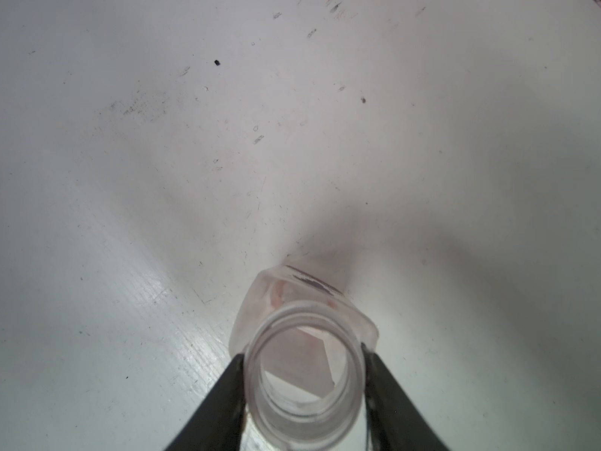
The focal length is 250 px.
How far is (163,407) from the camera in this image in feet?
0.73

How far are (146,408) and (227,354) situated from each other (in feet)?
0.26

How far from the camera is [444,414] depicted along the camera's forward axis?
0.22 m

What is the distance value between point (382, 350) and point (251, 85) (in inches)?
10.37

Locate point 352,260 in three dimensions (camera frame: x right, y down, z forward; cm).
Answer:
(4.8, 3.0, 23.2)

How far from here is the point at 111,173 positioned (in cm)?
24.1

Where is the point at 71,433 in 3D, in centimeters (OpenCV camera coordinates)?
(-19.4, 16.4, 22.0)

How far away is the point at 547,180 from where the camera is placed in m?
0.24

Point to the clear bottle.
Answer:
(260, 297)

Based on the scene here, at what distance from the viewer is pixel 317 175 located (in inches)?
9.46

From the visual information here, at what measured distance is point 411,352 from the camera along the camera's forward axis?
8.83 inches

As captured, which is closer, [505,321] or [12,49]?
[505,321]

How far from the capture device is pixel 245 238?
23.5cm

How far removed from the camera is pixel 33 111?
0.812 ft

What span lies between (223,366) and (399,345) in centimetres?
15.7

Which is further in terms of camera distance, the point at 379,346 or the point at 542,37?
the point at 542,37

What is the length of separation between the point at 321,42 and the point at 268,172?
0.14 metres

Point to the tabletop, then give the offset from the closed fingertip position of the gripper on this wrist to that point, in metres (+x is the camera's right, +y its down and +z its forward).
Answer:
(143, 156), offset (-0.152, -0.111, 0.147)
